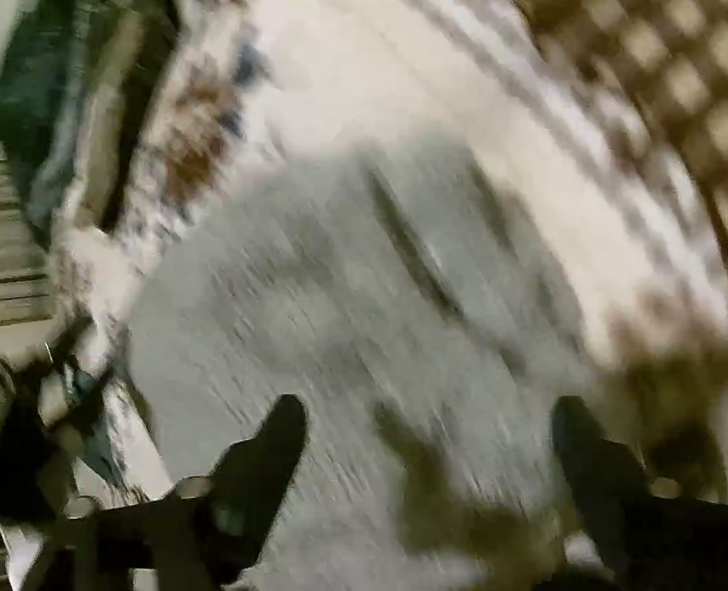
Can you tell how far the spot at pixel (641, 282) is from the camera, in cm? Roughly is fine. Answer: 16 centimetres
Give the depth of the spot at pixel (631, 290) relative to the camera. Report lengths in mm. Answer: 168 millimetres
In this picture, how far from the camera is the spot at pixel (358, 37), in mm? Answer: 225 millimetres
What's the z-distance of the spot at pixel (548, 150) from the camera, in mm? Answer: 186 millimetres
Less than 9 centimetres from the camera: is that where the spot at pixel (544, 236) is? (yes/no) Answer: No
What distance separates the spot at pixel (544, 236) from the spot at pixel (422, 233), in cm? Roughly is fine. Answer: 7 centimetres
